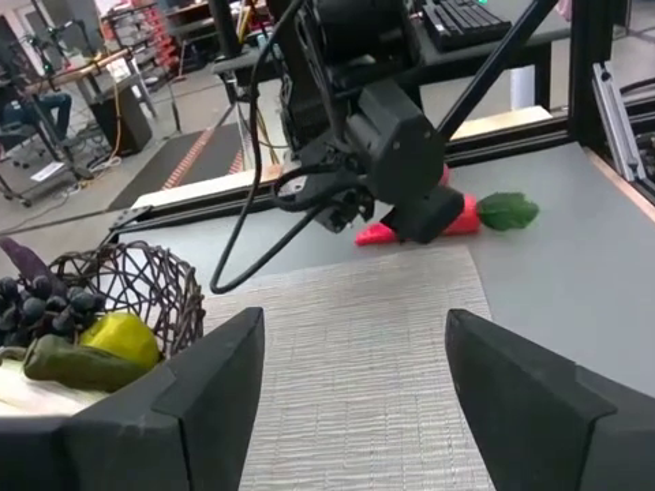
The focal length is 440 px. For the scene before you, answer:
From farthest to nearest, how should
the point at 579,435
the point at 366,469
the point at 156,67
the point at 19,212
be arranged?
the point at 156,67
the point at 19,212
the point at 366,469
the point at 579,435

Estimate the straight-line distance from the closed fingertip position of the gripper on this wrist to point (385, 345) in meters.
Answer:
0.296

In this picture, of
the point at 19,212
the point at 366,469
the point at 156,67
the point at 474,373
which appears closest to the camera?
the point at 474,373

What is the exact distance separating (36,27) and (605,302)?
16.084 feet

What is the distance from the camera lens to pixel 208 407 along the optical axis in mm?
66

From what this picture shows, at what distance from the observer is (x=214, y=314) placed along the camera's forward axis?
49.3 centimetres

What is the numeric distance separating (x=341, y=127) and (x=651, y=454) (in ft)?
1.027

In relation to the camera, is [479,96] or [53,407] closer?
[53,407]

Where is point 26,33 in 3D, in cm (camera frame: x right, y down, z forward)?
(-260.2, -183.6, 373.6)

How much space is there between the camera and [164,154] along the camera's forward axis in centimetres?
368.5

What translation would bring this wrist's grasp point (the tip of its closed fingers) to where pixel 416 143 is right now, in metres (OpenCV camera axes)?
(0.055, -0.091, 0.201)

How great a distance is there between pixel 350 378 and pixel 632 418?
1.078 ft

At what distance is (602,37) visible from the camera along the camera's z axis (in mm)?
518

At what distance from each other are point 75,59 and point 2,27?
58.6 centimetres

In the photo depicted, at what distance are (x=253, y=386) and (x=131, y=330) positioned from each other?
353 mm

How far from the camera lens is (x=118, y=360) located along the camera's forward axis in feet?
1.241

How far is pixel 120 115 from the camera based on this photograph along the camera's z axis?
3.753m

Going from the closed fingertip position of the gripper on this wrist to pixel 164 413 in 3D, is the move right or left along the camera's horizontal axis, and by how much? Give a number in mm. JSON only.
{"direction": "left", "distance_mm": 29}

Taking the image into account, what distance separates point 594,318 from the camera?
1.189 ft

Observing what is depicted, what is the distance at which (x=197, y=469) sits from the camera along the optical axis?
63mm

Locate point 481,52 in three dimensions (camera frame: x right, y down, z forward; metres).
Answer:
(0.304, -0.382, 0.881)

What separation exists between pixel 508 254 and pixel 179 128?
14.046 ft

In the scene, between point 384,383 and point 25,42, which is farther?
point 25,42

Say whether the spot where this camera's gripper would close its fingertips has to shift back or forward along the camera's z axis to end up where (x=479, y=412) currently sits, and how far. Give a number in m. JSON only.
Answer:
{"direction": "back", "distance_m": 0.021}

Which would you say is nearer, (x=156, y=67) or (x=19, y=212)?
(x=19, y=212)

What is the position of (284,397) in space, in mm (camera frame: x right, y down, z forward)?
(-37, 130, 374)

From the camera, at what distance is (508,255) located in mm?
450
